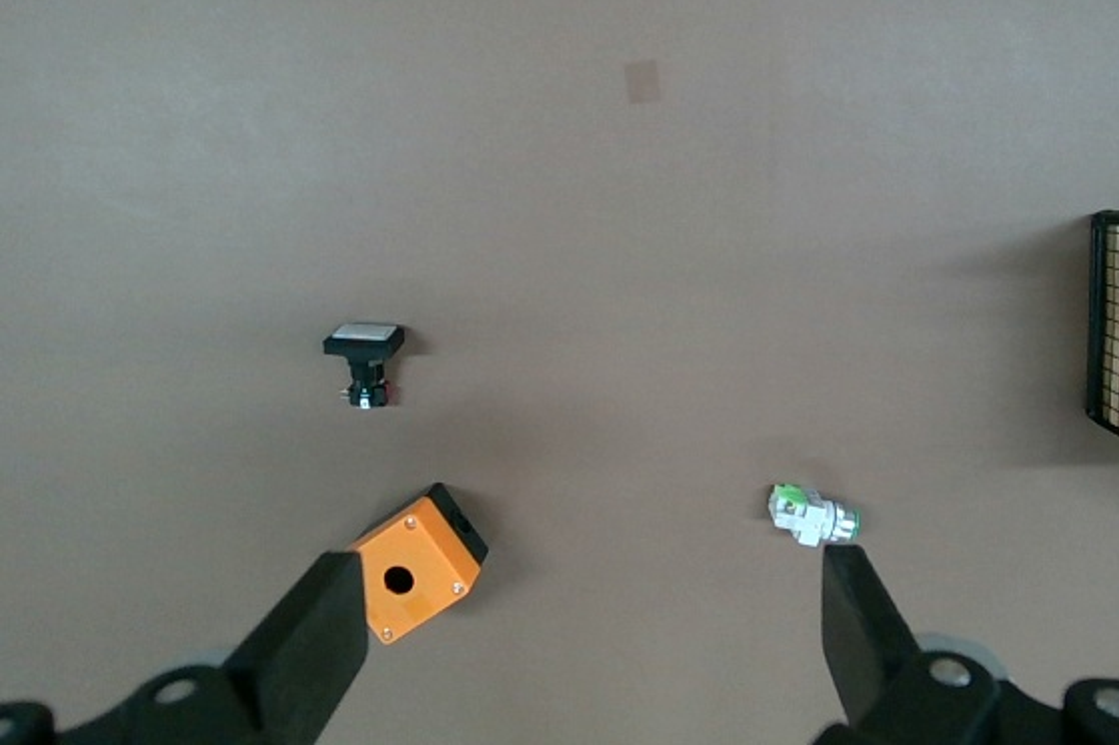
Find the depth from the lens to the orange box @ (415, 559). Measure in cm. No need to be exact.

54

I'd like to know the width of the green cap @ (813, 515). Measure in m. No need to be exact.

0.04

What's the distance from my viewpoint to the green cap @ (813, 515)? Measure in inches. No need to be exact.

22

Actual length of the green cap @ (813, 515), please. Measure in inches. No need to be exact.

3

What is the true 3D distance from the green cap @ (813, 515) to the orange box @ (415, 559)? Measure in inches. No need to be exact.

11

